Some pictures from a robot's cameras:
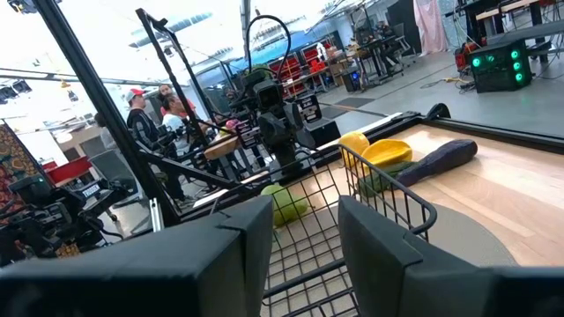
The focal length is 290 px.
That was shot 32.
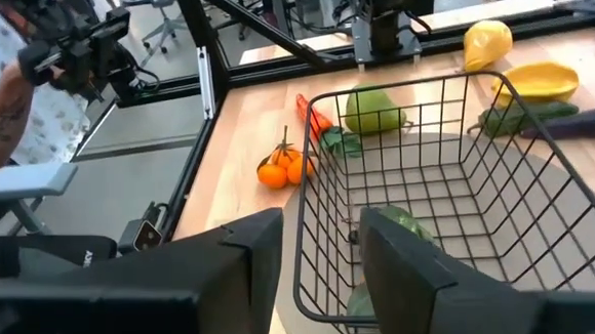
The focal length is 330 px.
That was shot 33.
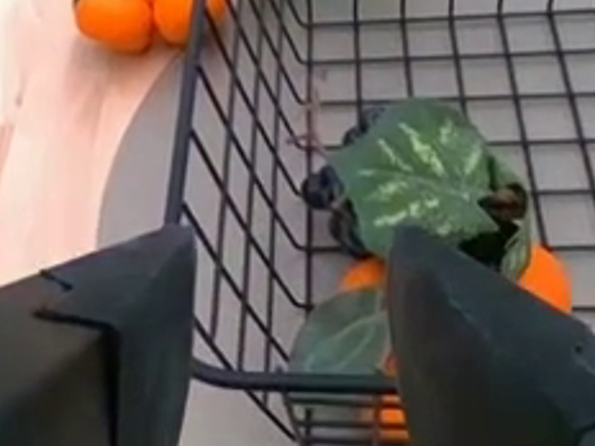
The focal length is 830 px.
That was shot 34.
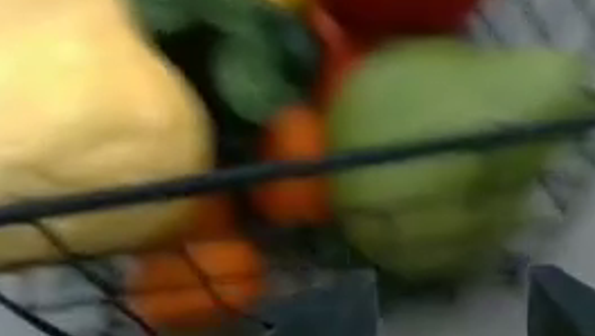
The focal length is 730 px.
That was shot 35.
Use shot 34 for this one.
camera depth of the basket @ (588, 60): 42 cm.
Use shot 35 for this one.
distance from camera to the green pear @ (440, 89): 21 cm.
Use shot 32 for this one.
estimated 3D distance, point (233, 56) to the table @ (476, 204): 456 cm.
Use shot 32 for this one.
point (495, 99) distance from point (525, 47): 54 cm.
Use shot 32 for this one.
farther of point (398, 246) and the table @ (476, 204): The table @ (476, 204).
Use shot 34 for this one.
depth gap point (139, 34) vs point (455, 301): 34 cm.
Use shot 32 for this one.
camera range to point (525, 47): 265 cm.
